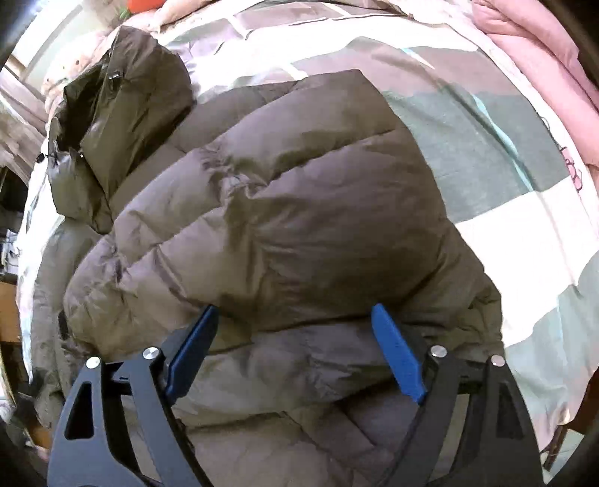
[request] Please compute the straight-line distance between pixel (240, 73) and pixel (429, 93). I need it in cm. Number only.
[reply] 31.4
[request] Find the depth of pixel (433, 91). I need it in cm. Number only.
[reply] 25.2
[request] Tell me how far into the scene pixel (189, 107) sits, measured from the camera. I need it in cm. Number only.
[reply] 31.1
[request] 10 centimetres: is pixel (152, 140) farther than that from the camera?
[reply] yes
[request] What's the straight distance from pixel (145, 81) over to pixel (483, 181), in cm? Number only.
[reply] 53.9
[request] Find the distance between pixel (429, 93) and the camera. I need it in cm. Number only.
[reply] 25.2
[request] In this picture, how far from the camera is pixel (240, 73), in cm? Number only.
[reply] 31.6
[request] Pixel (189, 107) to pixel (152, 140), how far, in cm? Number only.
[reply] 8.4
